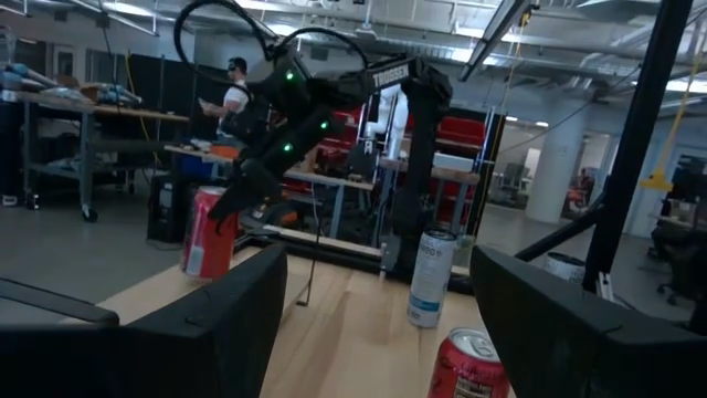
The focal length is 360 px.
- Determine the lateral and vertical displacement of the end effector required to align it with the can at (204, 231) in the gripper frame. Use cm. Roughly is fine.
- Shift 21 centimeters left and 14 centimeters down.
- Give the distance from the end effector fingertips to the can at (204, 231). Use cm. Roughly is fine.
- About 42 centimeters straight-line.
